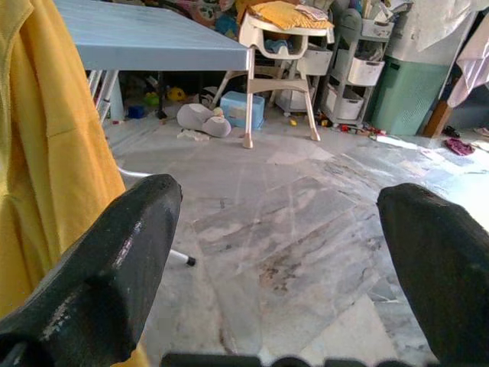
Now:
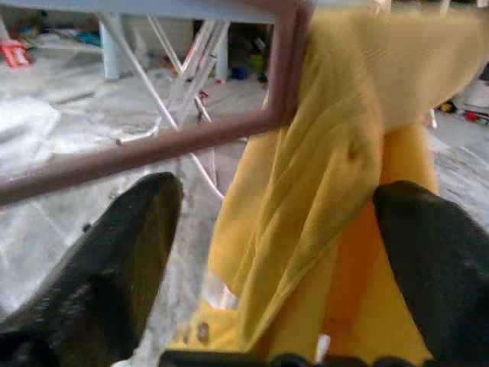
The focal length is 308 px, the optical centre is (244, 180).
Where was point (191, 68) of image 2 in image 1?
hidden
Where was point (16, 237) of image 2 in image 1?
out of view
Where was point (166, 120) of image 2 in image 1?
hidden
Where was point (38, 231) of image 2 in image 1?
out of view
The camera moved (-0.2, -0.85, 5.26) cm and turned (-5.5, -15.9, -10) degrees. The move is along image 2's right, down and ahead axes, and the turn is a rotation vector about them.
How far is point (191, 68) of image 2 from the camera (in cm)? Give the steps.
In image 1: hidden, so can't triangulate
Estimated depth ≈ 106.4 cm
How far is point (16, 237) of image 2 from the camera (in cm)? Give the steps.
In image 1: out of view, so can't triangulate
Estimated depth ≈ 99.1 cm
